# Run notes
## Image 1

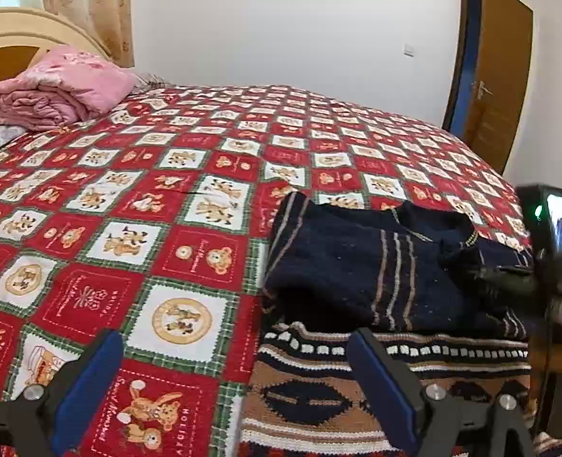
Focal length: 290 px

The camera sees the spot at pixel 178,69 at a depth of 192.4 centimeters.
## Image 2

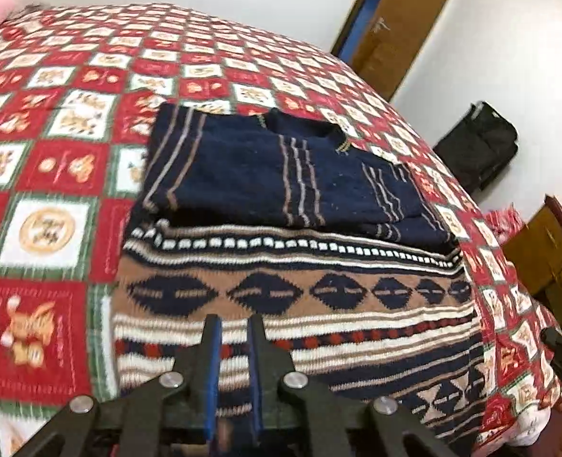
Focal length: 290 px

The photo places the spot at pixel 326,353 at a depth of 22.8 centimeters.
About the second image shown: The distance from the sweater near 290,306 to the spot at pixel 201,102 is 37.5 centimeters.
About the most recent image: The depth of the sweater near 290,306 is 24.0 centimeters.
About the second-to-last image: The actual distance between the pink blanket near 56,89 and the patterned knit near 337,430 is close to 107.5 centimeters.
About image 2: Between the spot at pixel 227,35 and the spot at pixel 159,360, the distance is 107.4 centimeters.
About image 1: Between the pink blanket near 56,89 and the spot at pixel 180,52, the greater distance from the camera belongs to the spot at pixel 180,52.
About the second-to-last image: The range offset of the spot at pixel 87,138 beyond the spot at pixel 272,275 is 34.3 centimeters.
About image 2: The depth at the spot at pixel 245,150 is 33.0 centimeters.
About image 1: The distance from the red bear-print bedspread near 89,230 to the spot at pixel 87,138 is 44.6 centimeters.
